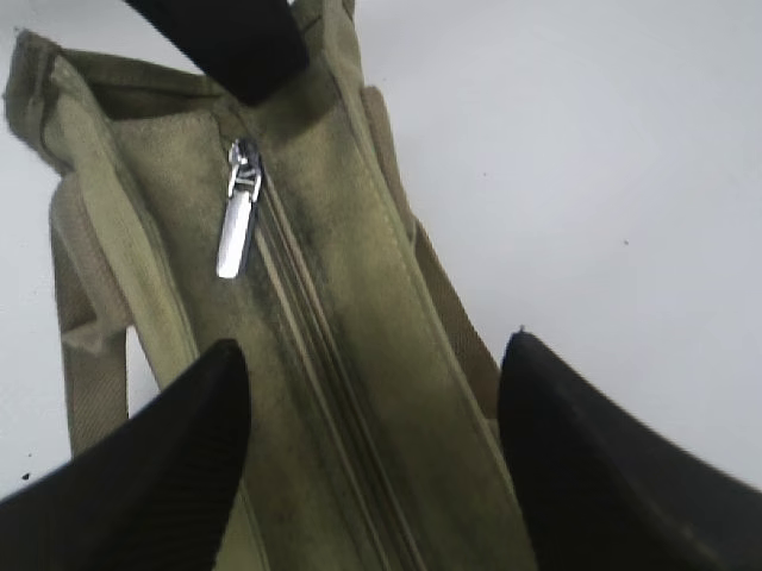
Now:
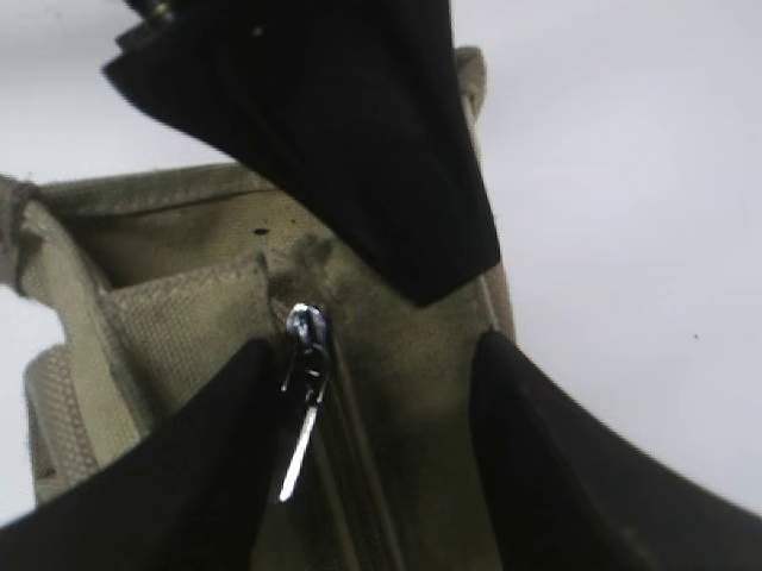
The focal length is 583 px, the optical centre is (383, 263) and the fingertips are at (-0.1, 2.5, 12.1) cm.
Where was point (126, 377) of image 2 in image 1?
[126, 175]
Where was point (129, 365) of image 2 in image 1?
[128, 167]
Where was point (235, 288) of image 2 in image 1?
[196, 128]
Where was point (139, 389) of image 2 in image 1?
[135, 184]
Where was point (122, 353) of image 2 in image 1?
[123, 159]
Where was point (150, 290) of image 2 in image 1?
[139, 125]
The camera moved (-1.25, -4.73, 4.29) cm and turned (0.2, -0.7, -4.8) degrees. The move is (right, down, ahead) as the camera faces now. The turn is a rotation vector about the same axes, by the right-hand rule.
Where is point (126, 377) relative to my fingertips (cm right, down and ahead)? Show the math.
Match in image 1: (126, 175)
Lens distortion: small
Corrected for the turn = (126, 175) rotated by (-0.2, 0.7, 4.8) degrees = (143, 157)
Disparity in y = 157 − 377 = -220 px
Pixels from centre = 157 − 263 = -106 px
Depth = (focal length × move down − pixels from centre × move ahead) ÷ disparity = (583 × (-4.73) − (-106) × 4.29) ÷ (-220) = (-2757.59 − (-454.74)) ÷ (-220) = -2302.85 ÷ (-220) = 10.5 cm
Right of the camera = (x − centre x) × depth ÷ focal length = (126 − 383) × 10.5 ÷ 583 = -4.6 cm
Down from the camera = (y − centre y) × depth ÷ focal length = (377 − 263) × 10.5 ÷ 583 = 2.1 cm
From the fingertips = (right, down, depth) − fingertips = (-4.6, 2.1, 10.5) − (-0.1, 2.5, 12.1) = (-4.5, -0.4, -1.6) cm
Is that point where the fingertips would close? maybe
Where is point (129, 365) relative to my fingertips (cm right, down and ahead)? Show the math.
Match in image 1: (128, 167)
Lens distortion: small
Corrected for the turn = (128, 167) rotated by (-0.2, 0.7, 4.8) degrees = (145, 149)
Disparity in y = 149 − 365 = -216 px
Pixels from centre = 149 − 263 = -114 px
Depth = (focal length × move down − pixels from centre × move ahead) ÷ disparity = (583 × (-4.73) − (-114) × 4.29) ÷ (-216) = (-2757.59 − (-489.06)) ÷ (-216) = -2268.53 ÷ (-216) = 10.5 cm
Right of the camera = (x − centre x) × depth ÷ focal length = (129 − 383) × 10.5 ÷ 583 = -4.6 cm
Down from the camera = (y − centre y) × depth ÷ focal length = (365 − 263) × 10.5 ÷ 583 = 1.8 cm
From the fingertips = (right, down, depth) − fingertips = (-4.6, 1.8, 10.5) − (-0.1, 2.5, 12.1) = (-4.5, -0.7, -1.6) cm
Is that point where the fingertips would close? maybe
